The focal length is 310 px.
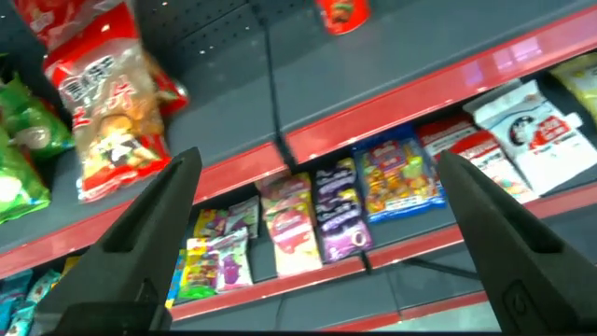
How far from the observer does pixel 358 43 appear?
1.347 ft

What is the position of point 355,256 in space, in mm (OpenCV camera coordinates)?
(128, 179, 680)

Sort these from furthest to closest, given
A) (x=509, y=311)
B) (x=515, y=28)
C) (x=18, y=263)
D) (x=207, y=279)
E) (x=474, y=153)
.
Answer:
(x=207, y=279)
(x=474, y=153)
(x=18, y=263)
(x=515, y=28)
(x=509, y=311)

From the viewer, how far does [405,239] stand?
65.7 cm

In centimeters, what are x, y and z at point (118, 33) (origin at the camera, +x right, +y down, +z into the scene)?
(-26.8, -21.1, 45.7)

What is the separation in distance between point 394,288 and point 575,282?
0.99 metres

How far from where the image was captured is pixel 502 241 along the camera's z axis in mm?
88

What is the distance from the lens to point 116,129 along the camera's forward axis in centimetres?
42.5

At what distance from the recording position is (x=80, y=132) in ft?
1.58

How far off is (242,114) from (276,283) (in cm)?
45.8

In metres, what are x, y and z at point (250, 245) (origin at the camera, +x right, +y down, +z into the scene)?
(-0.124, 0.184, 0.811)

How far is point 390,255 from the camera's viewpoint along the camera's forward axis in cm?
67.0

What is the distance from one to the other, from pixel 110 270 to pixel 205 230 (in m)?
0.86

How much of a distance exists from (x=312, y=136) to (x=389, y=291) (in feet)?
2.56

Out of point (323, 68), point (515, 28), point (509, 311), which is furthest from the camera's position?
point (323, 68)

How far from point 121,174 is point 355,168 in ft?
1.68

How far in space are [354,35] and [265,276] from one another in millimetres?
566

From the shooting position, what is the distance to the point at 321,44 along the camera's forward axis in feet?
1.48

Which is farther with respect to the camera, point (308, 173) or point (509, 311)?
point (308, 173)

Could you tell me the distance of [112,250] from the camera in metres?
0.08

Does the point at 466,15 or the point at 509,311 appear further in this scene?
the point at 466,15

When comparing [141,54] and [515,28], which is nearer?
[515,28]

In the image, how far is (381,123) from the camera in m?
0.35
